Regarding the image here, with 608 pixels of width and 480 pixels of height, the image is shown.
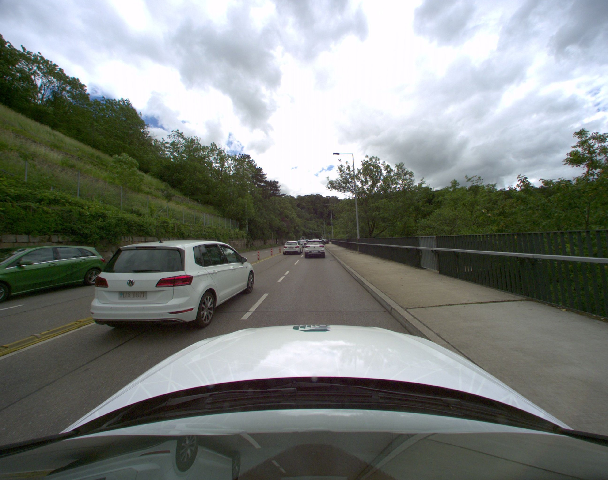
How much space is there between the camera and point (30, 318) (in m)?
4.89

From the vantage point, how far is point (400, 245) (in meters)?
10.8

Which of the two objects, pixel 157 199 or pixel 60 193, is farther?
pixel 157 199

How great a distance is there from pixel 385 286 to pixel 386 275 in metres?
2.04

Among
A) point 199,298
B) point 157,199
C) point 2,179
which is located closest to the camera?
point 199,298

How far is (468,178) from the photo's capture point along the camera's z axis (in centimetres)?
1985

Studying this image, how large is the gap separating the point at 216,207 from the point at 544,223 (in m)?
44.9

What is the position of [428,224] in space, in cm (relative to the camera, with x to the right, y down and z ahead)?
(801, -93, 1514)

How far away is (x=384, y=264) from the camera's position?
1159 cm

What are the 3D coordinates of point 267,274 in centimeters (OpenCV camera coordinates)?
(-187, 161, 1050)

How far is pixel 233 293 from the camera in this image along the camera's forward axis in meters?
5.47

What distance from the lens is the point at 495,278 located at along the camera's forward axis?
17.7 ft

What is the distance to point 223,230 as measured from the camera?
30655 mm

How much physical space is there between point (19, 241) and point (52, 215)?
5.54ft

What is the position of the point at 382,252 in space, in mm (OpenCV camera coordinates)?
(4745, 862, 14457)

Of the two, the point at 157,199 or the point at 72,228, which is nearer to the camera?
the point at 72,228

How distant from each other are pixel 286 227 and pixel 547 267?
66.0 metres

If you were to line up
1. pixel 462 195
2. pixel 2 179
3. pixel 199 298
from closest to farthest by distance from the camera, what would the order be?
pixel 199 298 → pixel 2 179 → pixel 462 195

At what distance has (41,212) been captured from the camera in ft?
31.7

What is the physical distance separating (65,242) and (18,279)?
4.80 m

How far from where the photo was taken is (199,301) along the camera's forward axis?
3845mm

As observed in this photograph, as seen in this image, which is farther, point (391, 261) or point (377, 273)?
point (391, 261)

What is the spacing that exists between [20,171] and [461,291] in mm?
19096
